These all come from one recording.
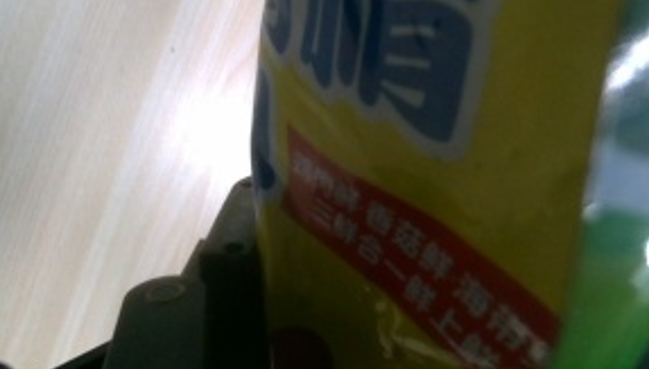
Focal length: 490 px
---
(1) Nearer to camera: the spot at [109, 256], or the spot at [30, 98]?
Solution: spot at [30, 98]
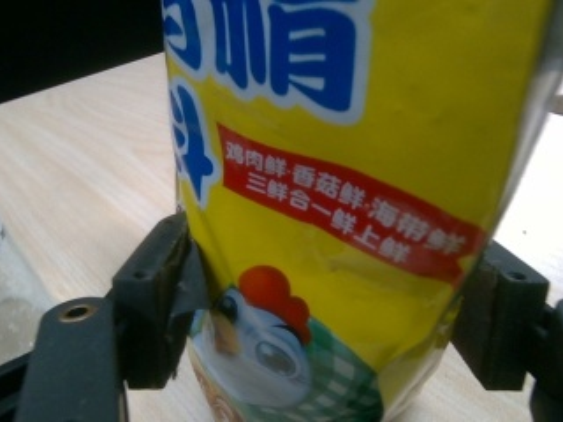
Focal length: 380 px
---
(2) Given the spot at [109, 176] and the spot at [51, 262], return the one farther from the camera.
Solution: spot at [109, 176]
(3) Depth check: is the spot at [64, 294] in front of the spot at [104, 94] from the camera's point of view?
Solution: yes
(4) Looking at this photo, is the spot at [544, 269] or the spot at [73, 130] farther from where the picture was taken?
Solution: spot at [73, 130]
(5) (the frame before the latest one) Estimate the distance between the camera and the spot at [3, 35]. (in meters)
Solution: 0.169
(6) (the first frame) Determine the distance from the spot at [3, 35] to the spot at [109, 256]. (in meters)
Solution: 0.119
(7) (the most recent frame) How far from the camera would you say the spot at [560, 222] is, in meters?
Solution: 0.213
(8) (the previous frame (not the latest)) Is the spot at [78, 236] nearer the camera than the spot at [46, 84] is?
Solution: no
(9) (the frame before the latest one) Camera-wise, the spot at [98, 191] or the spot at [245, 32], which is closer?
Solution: spot at [98, 191]
